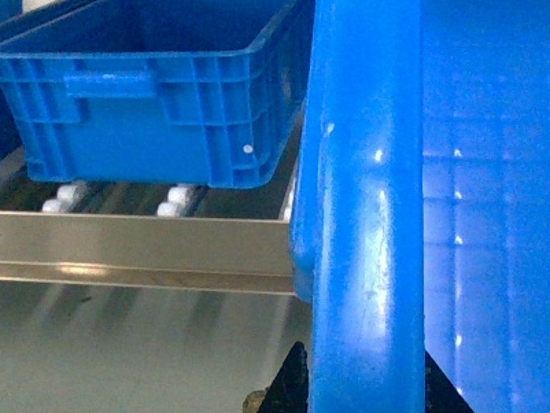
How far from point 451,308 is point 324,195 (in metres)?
0.16

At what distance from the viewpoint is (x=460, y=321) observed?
0.724 ft

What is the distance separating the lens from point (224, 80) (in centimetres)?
61.5

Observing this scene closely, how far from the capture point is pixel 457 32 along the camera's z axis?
0.930ft

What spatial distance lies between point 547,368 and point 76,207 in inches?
23.78

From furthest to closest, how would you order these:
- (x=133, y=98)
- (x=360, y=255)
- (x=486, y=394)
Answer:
1. (x=133, y=98)
2. (x=486, y=394)
3. (x=360, y=255)

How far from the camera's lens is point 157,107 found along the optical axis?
0.65 meters

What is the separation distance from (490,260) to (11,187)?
62.3 cm

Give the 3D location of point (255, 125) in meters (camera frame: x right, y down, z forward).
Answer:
(-0.022, -0.094, 0.657)

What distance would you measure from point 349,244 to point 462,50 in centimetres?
23.2

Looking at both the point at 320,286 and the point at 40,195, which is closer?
the point at 320,286

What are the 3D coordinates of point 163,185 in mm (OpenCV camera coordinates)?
(-140, -26, 716)

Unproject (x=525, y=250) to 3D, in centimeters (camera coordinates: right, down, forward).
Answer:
(10.7, 1.9, 23.0)

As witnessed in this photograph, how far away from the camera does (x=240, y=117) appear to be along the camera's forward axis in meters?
0.64

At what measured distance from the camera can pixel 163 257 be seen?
0.59 metres

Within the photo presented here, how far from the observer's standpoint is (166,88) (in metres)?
0.63

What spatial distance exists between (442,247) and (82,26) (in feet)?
2.51

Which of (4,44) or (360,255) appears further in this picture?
(4,44)

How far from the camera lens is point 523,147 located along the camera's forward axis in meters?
0.25

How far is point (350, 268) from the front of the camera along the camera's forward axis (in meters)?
0.08

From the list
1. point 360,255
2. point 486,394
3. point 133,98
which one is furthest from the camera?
point 133,98

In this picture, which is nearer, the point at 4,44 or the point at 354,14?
the point at 354,14
